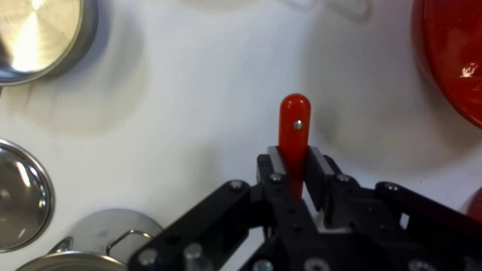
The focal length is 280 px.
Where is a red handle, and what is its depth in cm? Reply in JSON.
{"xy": [295, 116], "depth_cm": 15.4}
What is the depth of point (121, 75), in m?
0.20
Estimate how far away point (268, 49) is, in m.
0.21
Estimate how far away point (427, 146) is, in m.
0.23
